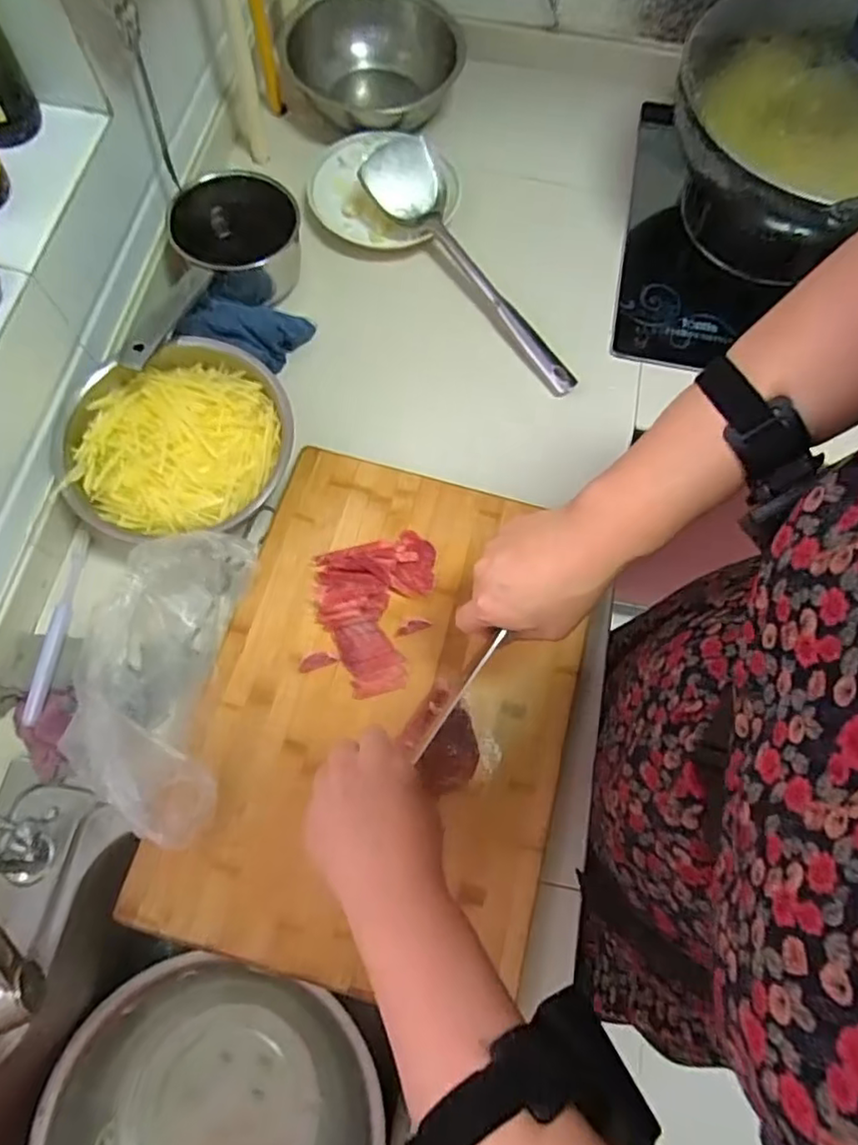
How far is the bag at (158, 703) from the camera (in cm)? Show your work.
Endpoints: (193, 532), (140, 838)
Real span ≈ 26.4 cm
Span in the image = √((193 - 140)² + (838 - 532)²) = 311 px
Focal length ≈ 630 px
Depth = focal length × real span / span in the image = 630 × 26.4 / 311 = 53.5 cm
